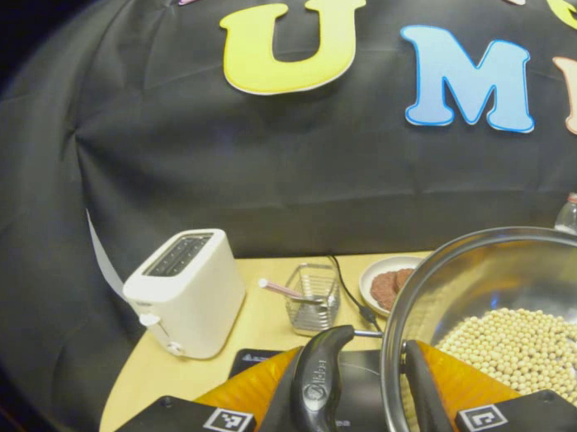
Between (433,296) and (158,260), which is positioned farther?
(158,260)

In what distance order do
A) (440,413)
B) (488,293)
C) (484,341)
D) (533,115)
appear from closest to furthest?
(440,413) < (484,341) < (488,293) < (533,115)

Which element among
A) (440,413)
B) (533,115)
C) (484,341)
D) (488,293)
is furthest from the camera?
(533,115)

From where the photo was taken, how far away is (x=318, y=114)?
54.2 cm

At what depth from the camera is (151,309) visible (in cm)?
33.6

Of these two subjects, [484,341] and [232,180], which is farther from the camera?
[232,180]

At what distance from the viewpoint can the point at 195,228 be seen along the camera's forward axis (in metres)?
0.72

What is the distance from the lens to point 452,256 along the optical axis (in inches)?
6.52

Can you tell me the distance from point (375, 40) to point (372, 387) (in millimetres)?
741

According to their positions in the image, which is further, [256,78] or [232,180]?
[232,180]

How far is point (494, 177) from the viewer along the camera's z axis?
513 mm

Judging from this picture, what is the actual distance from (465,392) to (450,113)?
0.62m

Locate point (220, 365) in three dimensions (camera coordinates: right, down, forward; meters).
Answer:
(-0.137, 0.288, 0.383)

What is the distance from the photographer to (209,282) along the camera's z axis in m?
0.43

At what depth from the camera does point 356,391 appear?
254mm

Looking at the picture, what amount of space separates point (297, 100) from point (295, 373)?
0.57 m

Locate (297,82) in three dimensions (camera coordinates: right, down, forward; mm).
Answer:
(2, -340, 521)

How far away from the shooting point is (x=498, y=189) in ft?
1.71

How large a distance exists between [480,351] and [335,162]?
20.31 inches

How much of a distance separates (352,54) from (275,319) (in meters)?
0.67

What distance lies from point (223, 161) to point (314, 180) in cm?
23.0

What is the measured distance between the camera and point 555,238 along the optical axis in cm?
14.6

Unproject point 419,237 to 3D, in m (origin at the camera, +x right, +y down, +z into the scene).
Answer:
(0.342, 0.061, 0.627)
